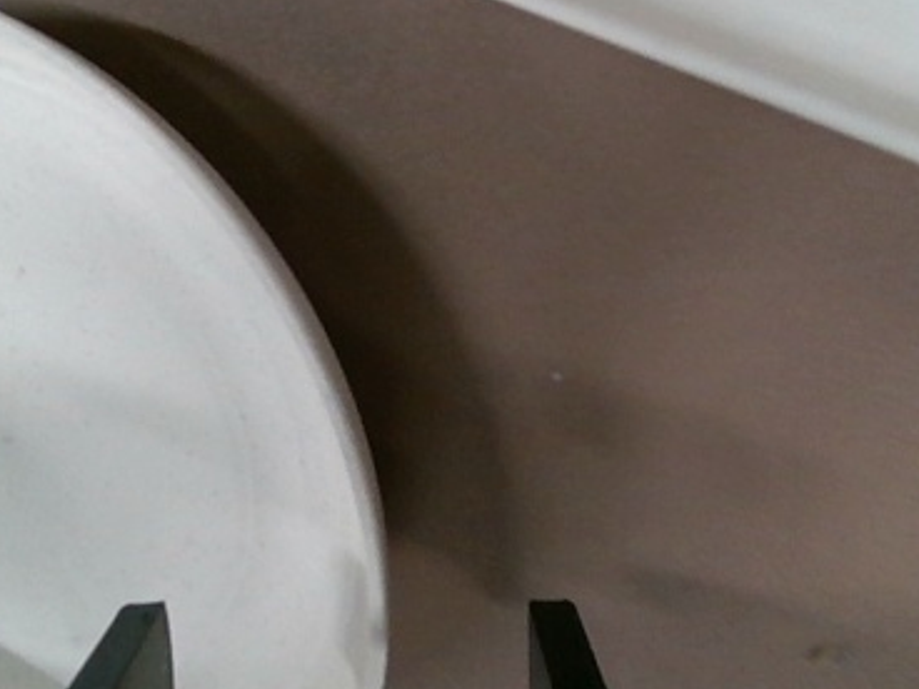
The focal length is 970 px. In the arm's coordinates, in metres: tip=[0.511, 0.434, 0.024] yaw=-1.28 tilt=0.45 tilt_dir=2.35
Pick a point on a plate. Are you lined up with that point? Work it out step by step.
Plate: at (101, 415)
Where the gripper would land: (365, 618)
Gap right in the image: about -0.065 m
Gap up in the image: about 0.023 m
Image right, in the arm's axes = (cos(yaw), sin(yaw)) = (cos(-1.28), sin(-1.28)) = (0.287, -0.958)
Image up, in the arm's axes = (-sin(yaw), cos(yaw)) = (0.958, 0.287)
Move = gap right * image right + gap up * image up = -0.065 * (0.287, -0.958) + 0.023 * (0.958, 0.287) = (0.003, 0.069) m
New position = tip + move = (0.511, 0.434) + (0.003, 0.069) = (0.514, 0.503) m
Distance to move = sqrt(0.003^2 + 0.069^2) = 0.069 m
Lined up (within 0.02 m)? 0.069 >= 0.02, so no
